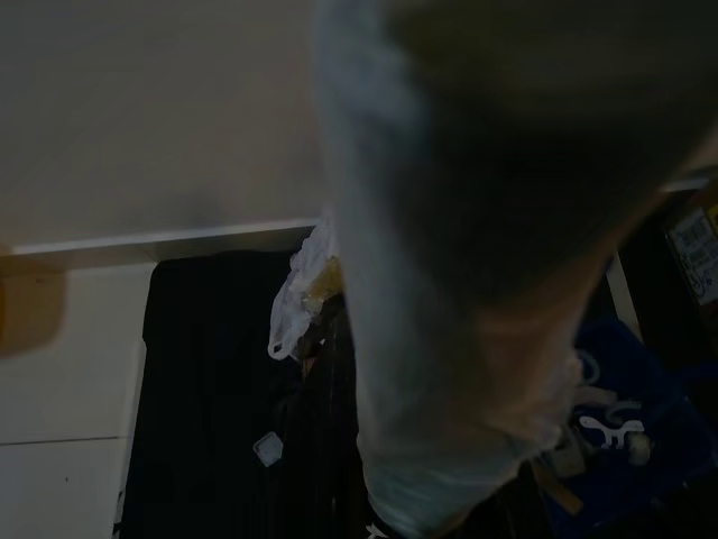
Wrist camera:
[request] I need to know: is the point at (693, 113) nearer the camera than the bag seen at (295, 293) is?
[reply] yes
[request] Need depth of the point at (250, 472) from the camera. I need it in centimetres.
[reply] 72 cm
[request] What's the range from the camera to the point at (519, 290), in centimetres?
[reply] 5 cm
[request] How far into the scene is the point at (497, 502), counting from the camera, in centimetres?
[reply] 7 cm
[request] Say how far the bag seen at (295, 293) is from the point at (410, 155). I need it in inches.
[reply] 26 in
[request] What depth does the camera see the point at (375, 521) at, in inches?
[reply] 3 in
